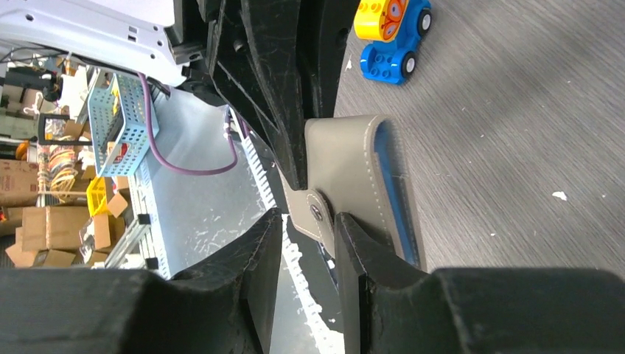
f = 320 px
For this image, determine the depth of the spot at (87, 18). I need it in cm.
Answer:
33.9
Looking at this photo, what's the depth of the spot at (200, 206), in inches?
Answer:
25.0
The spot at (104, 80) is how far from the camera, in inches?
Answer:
35.4
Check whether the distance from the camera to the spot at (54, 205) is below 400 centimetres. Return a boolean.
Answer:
True
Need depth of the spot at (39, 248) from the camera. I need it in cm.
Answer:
284.7
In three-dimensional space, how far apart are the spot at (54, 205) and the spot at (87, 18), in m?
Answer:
3.587
